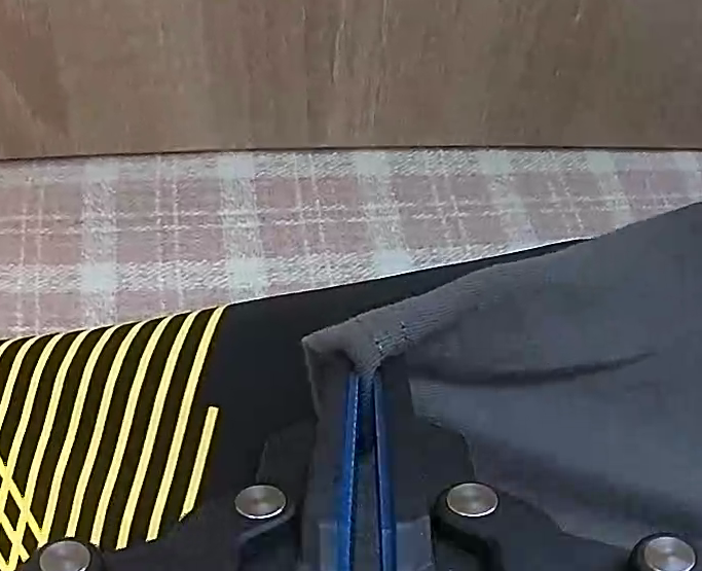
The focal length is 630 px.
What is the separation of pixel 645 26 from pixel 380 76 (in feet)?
0.377

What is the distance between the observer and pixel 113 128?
0.222 metres

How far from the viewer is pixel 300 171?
0.720 feet

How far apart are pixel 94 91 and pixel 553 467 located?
201 millimetres

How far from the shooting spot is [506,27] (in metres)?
0.224

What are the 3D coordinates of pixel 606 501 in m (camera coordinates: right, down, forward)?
(0.070, 0.062, 0.159)

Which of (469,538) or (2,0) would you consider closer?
(469,538)

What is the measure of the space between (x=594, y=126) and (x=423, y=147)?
91 millimetres

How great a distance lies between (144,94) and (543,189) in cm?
15.4

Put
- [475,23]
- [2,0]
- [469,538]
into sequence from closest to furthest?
[469,538]
[2,0]
[475,23]

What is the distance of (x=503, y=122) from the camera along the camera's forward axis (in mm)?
254

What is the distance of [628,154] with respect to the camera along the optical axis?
0.243 m

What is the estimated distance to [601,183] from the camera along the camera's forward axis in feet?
0.772

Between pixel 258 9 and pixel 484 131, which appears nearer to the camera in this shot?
pixel 258 9

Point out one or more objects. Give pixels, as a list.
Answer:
- checked cloth (133,219)
- grey T-shirt (665,415)

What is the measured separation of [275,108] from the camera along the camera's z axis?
0.744ft

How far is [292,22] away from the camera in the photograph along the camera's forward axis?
213mm

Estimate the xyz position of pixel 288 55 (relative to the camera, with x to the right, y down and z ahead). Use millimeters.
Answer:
(-23, -84, 220)
